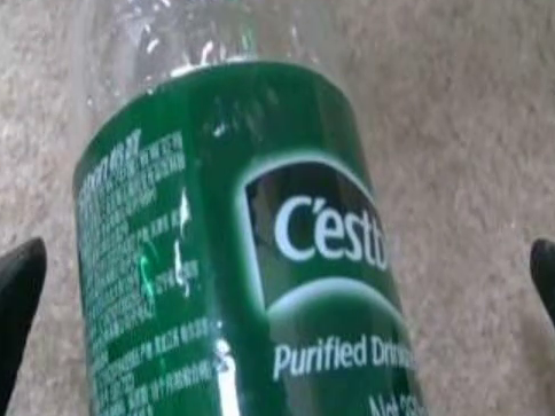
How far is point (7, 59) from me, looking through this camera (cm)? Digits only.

16.2

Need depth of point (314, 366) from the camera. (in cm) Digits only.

8.5

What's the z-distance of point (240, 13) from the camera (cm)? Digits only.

10.6

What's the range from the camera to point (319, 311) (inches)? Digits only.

3.4

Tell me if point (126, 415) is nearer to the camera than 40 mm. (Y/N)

N.

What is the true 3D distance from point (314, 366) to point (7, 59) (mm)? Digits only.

127

